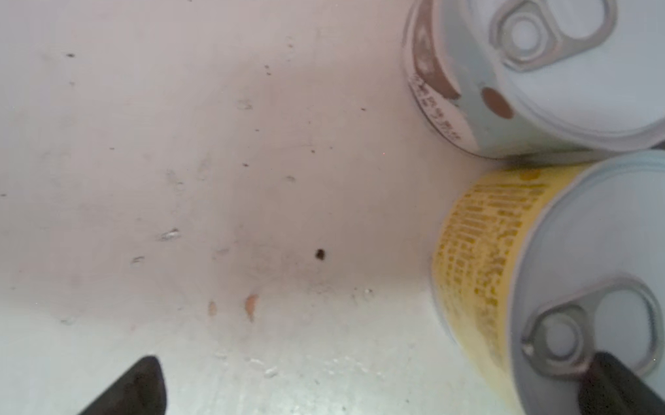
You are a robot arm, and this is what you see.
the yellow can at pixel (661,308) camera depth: 101 mm
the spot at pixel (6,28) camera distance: 147 mm
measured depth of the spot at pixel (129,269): 154 mm
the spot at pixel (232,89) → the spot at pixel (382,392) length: 110 mm
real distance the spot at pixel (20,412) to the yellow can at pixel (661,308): 184 mm
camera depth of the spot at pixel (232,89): 151 mm
